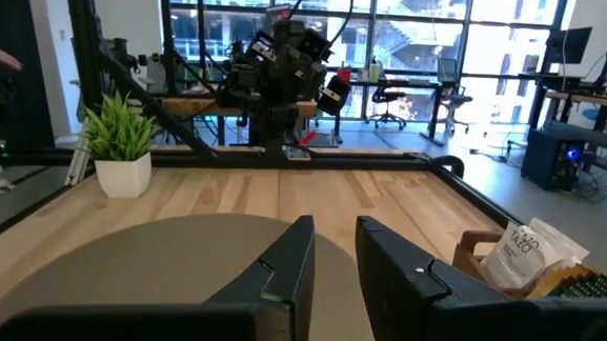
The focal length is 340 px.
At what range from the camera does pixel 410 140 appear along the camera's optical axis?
4.468 metres

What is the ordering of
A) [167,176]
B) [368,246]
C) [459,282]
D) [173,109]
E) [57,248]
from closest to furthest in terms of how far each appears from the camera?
[459,282]
[368,246]
[57,248]
[167,176]
[173,109]

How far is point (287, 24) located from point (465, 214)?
1.493 ft

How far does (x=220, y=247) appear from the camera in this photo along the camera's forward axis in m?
0.447

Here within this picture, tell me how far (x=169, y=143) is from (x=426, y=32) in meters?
4.533

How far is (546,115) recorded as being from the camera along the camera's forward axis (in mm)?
3755

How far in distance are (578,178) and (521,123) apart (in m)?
1.613

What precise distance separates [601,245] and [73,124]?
4706mm

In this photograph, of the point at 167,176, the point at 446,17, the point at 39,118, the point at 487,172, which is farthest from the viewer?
the point at 446,17

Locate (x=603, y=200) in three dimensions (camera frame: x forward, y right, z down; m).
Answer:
(3.016, 2.716, 0.272)

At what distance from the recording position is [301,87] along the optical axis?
0.575m

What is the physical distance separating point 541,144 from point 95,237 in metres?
3.930

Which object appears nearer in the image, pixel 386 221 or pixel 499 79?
pixel 386 221

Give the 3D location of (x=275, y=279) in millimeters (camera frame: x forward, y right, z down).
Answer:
(66, -5, 21)

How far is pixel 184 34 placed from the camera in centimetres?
419.3

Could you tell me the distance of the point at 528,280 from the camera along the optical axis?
0.313 m

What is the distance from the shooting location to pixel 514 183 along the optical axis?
11.021ft

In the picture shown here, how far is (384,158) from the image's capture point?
0.836 meters

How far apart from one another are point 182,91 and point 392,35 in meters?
3.354

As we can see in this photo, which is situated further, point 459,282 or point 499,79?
point 499,79

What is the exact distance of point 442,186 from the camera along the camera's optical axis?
2.284 ft

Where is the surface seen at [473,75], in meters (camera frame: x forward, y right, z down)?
(4.596, 2.313, -1.289)

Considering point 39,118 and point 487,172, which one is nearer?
point 39,118
